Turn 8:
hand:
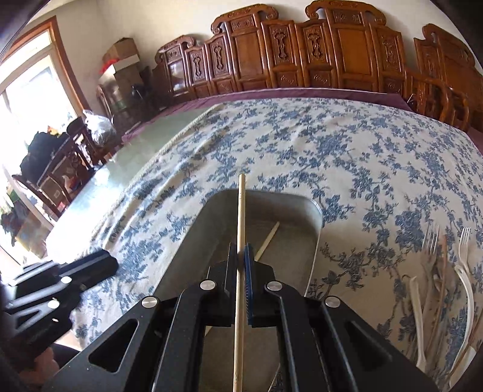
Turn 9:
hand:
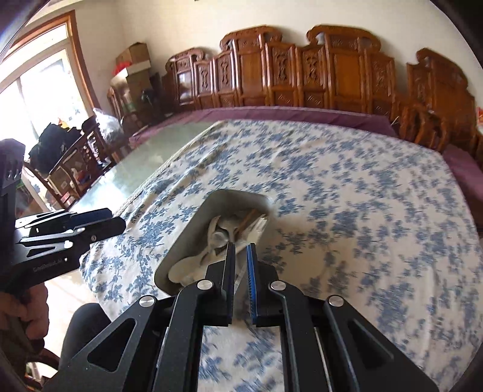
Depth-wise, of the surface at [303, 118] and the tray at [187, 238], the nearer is the tray at [187, 238].
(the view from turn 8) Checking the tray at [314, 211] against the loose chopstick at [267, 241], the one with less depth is the tray.
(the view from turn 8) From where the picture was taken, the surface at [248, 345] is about 13.7 cm away.
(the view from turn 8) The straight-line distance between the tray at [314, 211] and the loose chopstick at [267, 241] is 6.7 cm.
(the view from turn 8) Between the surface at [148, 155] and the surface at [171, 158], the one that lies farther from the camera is the surface at [148, 155].
